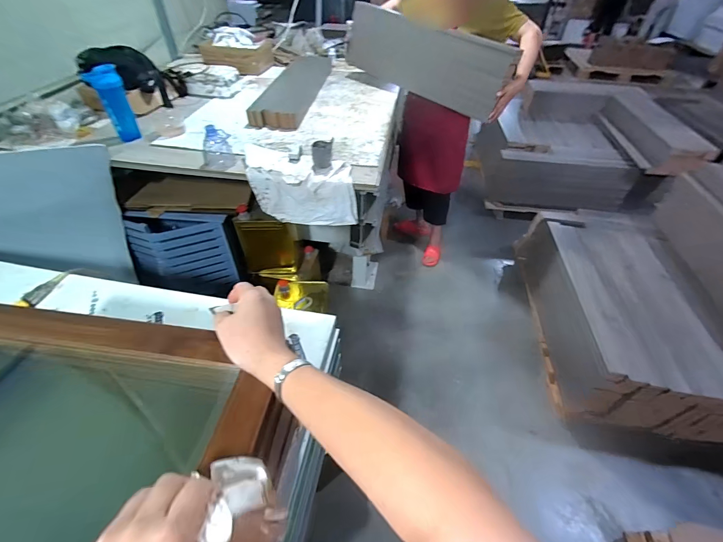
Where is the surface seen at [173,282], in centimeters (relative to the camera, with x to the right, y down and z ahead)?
(-77.8, 4.6, 140.5)

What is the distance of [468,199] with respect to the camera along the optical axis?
2.616 metres

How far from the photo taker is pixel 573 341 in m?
1.345

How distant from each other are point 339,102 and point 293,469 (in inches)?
56.98

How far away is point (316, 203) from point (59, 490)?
103.4 cm

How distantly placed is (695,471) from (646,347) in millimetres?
627

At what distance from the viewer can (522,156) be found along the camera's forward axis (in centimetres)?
237.7

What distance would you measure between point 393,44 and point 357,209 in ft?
3.246

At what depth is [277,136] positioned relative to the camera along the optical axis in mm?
1286

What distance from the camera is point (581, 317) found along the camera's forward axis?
1322 millimetres

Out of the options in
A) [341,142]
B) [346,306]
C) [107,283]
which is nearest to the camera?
[107,283]

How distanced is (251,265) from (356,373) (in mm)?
707

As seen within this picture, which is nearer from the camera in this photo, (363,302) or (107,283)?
(107,283)

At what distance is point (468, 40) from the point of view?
1363 mm

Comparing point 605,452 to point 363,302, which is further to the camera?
point 363,302

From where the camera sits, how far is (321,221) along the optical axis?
116.6 centimetres

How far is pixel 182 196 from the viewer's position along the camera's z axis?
4.435 feet

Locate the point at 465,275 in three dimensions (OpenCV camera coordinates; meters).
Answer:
(0.616, 0.026, 2.008)

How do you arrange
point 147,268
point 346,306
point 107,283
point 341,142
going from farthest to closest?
point 346,306 > point 147,268 > point 341,142 > point 107,283

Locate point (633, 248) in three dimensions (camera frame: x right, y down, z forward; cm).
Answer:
(127.8, -10.4, 159.8)

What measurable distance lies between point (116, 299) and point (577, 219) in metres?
2.059

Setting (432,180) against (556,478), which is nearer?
(556,478)

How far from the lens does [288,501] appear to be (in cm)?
49.7
